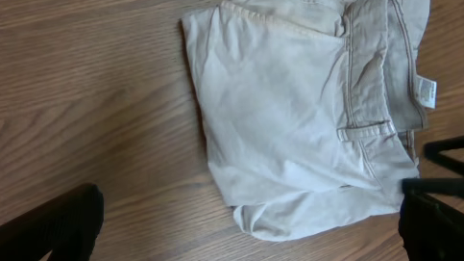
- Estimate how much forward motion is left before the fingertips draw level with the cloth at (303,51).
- 25.1cm.
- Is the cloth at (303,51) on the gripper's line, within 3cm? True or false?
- False.
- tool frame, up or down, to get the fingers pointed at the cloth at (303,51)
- Down.
